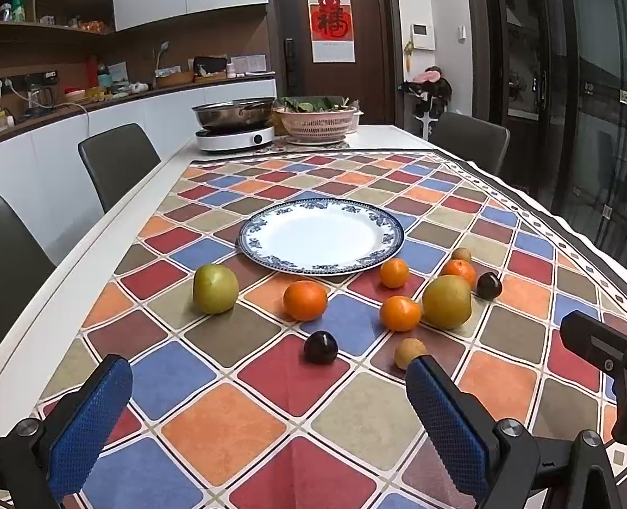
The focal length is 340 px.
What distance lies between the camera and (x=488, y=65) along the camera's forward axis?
163.0cm

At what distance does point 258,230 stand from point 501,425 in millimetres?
411

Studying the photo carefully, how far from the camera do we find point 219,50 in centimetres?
193.7

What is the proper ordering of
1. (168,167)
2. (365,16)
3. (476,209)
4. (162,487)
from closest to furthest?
(162,487) → (476,209) → (168,167) → (365,16)

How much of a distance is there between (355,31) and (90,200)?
2.20 m

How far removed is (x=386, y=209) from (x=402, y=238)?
0.13 metres

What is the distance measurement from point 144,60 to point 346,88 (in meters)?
1.52

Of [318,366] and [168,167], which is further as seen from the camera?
[168,167]

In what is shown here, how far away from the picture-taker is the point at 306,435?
0.20m

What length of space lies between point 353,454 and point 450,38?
99.04 inches

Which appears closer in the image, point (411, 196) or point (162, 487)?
point (162, 487)

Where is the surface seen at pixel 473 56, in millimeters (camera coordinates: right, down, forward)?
(1044, -1227, 1654)

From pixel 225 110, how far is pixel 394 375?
0.86m

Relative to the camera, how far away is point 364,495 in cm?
16.3

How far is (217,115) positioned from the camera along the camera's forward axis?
2.916ft

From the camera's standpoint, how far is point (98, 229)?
0.50 metres

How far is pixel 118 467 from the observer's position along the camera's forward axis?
0.539ft

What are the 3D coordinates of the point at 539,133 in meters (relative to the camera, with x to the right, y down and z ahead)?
(1.241, -0.645, 1.413)

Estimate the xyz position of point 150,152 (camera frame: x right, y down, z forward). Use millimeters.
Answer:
(-570, -371, 1050)

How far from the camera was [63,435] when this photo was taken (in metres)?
0.05

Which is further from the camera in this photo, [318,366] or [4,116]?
[4,116]

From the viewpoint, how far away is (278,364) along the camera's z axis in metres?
0.26

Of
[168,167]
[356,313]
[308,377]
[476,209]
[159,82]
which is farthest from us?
[159,82]
